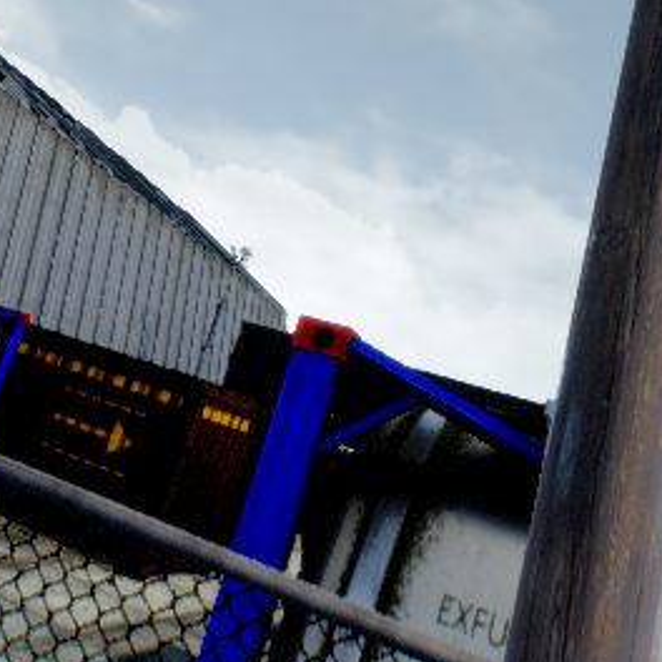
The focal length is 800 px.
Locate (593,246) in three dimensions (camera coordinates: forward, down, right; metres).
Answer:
(1.49, -0.16, 0.47)

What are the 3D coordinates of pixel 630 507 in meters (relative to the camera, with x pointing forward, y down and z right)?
(1.35, 0.25, 0.46)

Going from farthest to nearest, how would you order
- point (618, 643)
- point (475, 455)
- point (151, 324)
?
point (151, 324), point (475, 455), point (618, 643)

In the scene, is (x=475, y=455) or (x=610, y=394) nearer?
(x=610, y=394)

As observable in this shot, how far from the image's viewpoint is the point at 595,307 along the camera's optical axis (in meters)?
1.44

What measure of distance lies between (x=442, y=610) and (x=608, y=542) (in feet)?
6.46

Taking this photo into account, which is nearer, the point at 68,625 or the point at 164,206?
the point at 68,625

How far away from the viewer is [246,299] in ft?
180

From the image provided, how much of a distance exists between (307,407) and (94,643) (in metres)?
7.01

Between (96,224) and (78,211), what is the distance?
5.00 ft

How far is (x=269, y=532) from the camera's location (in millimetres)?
3297

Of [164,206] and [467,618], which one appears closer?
[467,618]

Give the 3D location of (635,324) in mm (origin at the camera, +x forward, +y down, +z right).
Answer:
(1395, -25, 503)

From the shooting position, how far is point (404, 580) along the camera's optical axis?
129 inches

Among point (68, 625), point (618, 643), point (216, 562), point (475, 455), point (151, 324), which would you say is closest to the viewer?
point (618, 643)

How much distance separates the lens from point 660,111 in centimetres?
145

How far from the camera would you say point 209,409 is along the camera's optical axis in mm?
13544

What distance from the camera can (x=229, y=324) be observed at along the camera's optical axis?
52053 millimetres

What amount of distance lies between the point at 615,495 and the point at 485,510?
211cm

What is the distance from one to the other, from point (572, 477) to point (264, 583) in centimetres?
133

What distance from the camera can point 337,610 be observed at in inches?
95.5

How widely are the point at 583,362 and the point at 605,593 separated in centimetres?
34

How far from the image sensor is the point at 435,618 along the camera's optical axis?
3.19 m
